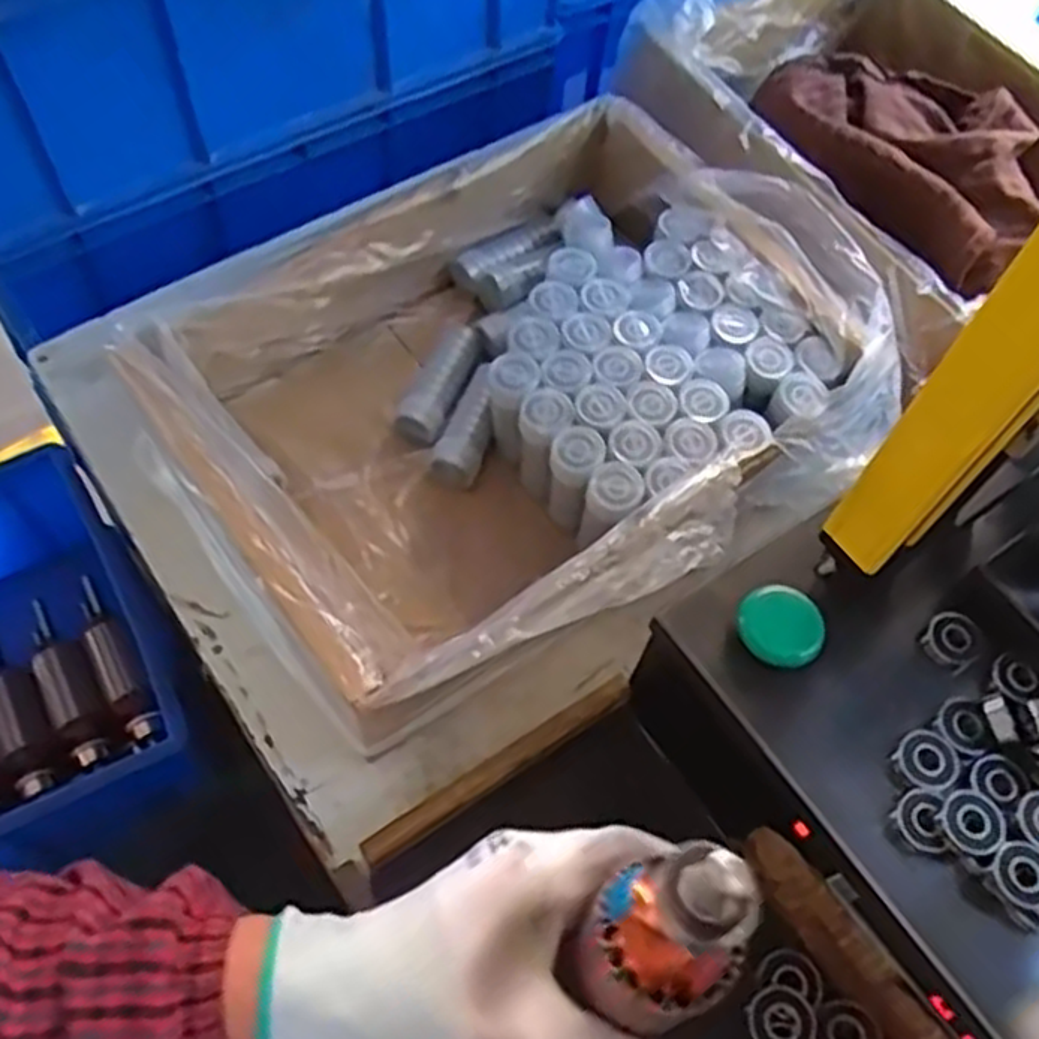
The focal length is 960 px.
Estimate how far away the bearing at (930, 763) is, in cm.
41.3
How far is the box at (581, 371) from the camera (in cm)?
57.5
